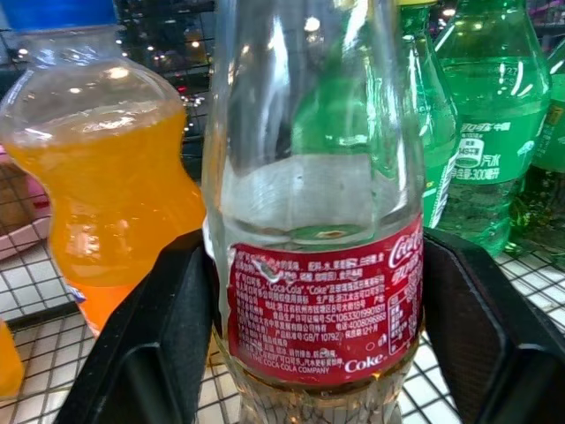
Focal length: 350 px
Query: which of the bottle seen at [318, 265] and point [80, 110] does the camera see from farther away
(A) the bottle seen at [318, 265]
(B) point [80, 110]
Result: (B)
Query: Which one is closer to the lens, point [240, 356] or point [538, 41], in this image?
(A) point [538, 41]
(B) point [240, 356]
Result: (B)
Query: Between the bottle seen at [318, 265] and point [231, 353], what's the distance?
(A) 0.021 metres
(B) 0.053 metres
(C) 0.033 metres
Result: (C)
